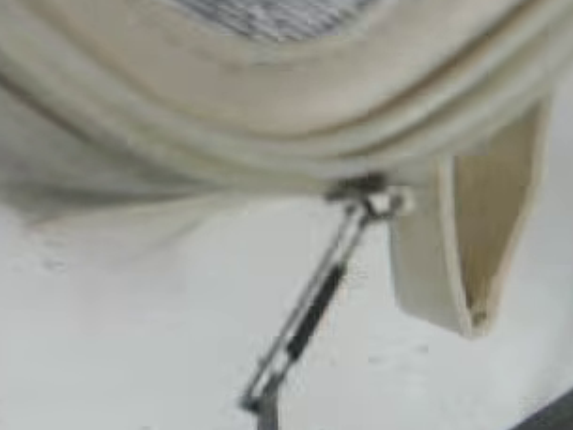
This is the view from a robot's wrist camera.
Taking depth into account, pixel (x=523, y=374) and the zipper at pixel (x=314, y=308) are 74 millimetres apart.
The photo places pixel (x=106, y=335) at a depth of 242 millimetres.
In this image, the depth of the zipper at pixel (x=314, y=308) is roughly 264 millimetres.
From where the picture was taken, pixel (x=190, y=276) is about 251 millimetres away.
